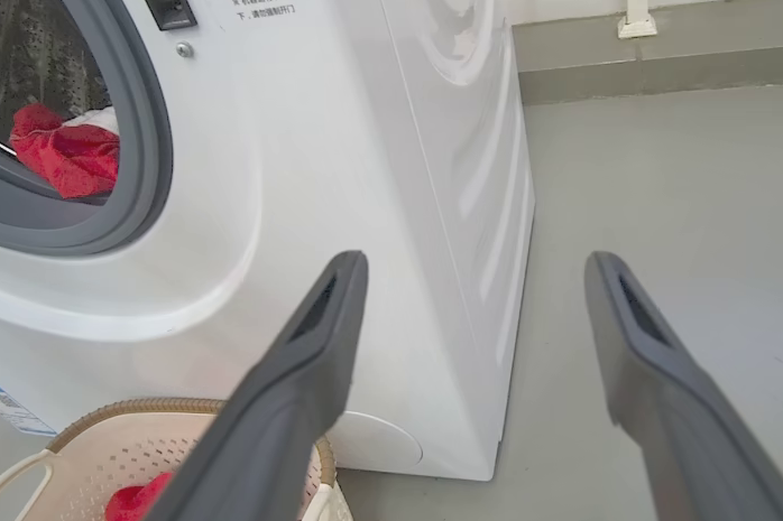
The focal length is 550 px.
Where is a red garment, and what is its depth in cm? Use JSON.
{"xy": [67, 152], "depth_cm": 46.5}
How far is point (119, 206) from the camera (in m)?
0.379
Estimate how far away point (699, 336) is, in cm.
61.9
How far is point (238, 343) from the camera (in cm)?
43.0
